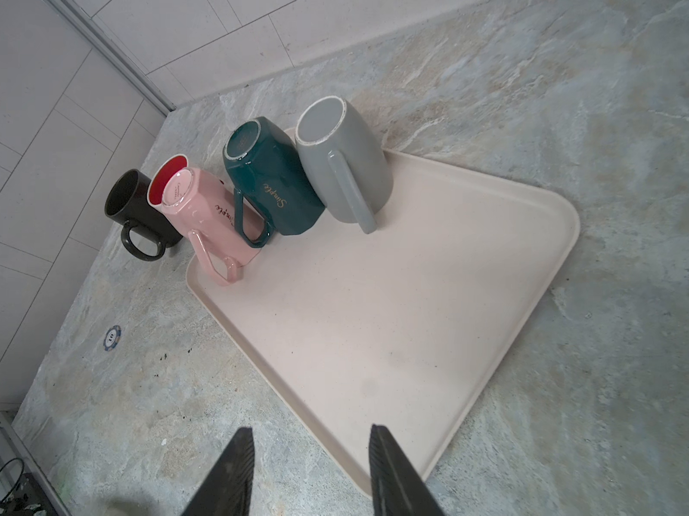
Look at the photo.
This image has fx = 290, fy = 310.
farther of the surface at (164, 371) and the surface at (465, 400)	the surface at (164, 371)
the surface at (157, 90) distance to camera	28 inches
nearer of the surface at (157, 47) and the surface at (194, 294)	the surface at (194, 294)
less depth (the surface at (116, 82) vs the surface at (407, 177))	the surface at (407, 177)
